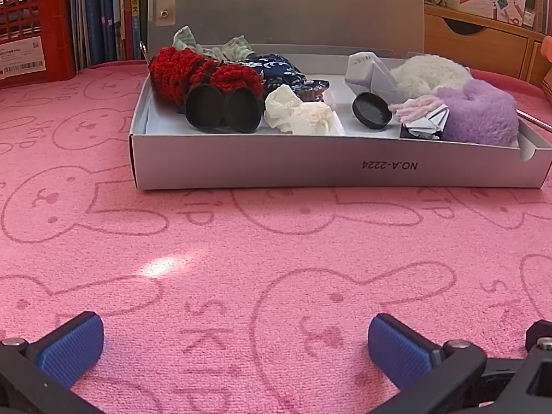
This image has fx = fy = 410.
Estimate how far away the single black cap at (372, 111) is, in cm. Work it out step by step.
Physical size ≈ 3.4 cm
Edge pixels: (354, 98), (389, 123)
Apparent size = sqrt((389 - 354)^2 + (123 - 98)^2) = 43 px
Depth = focal length * physical size / apparent size = 410 * 3.4 / 43 = 32.4 cm
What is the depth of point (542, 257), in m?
0.192
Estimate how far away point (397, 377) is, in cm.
11.4
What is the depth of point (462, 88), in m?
0.293
